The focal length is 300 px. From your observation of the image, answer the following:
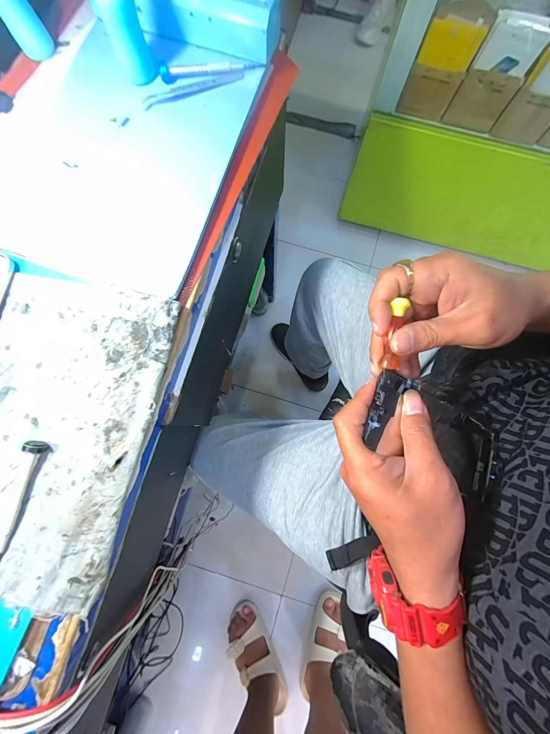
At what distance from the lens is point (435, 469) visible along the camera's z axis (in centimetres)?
20.2

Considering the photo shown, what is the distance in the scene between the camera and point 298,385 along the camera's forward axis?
43.73 inches

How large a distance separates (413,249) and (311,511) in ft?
3.791

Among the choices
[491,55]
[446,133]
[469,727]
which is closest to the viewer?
[469,727]

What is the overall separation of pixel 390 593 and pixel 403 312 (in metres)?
0.209

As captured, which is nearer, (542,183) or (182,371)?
(182,371)

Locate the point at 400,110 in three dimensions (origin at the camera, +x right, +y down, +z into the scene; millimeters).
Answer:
(325, -661, 767)

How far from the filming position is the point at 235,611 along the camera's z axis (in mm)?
959

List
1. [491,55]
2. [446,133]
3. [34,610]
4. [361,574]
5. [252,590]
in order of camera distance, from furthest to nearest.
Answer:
1. [252,590]
2. [446,133]
3. [491,55]
4. [361,574]
5. [34,610]

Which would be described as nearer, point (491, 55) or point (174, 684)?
point (491, 55)

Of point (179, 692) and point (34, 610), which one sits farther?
point (179, 692)

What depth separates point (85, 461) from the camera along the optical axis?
0.888 feet

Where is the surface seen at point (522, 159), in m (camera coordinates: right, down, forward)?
(0.656, -0.549, 0.786)

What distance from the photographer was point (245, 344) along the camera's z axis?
3.727 ft

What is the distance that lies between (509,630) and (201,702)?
1.378 metres

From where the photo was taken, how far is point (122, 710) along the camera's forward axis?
2.810 ft

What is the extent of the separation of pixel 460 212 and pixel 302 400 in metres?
0.832

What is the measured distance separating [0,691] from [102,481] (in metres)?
0.179

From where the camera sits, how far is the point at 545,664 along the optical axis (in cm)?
16.9

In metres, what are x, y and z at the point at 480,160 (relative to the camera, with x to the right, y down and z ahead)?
(0.567, -0.569, 0.817)

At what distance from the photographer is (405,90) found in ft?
2.342

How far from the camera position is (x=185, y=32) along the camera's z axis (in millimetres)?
335

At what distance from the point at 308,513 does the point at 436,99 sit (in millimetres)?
967
